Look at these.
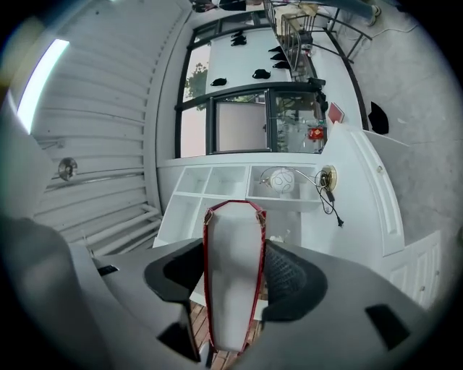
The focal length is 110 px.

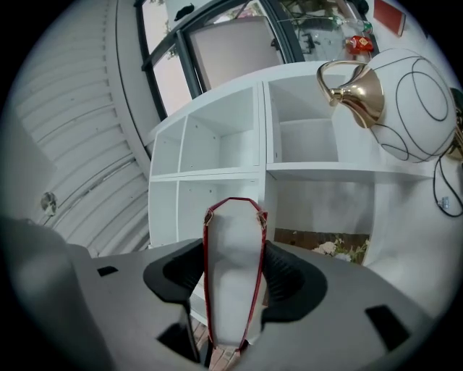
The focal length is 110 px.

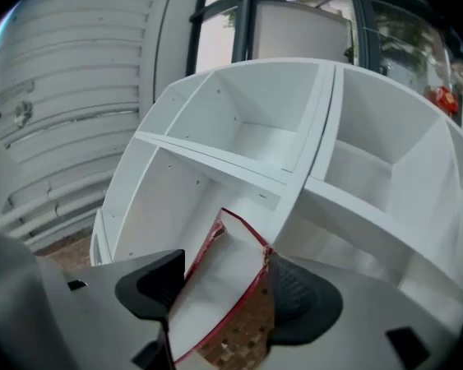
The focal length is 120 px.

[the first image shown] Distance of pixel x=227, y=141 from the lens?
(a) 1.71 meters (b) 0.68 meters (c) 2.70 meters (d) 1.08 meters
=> a
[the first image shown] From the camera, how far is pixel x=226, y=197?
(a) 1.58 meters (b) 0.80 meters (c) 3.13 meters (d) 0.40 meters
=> b
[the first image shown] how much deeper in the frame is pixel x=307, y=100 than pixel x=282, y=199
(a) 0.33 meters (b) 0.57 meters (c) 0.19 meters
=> b
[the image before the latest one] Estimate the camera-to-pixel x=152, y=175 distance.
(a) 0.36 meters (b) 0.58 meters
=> b
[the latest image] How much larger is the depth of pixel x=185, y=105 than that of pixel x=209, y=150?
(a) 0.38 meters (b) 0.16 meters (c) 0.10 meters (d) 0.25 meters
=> c
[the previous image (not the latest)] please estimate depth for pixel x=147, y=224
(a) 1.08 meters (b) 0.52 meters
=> a
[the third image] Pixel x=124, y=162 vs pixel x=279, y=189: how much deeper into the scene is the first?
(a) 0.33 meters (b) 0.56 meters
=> a
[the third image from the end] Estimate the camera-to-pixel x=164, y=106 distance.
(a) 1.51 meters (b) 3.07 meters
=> a
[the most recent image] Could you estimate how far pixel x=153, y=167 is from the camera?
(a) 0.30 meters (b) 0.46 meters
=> a
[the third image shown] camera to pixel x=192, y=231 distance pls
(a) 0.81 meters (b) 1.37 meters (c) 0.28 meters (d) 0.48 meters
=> d
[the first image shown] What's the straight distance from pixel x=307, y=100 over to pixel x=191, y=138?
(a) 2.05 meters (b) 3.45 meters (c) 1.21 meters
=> a
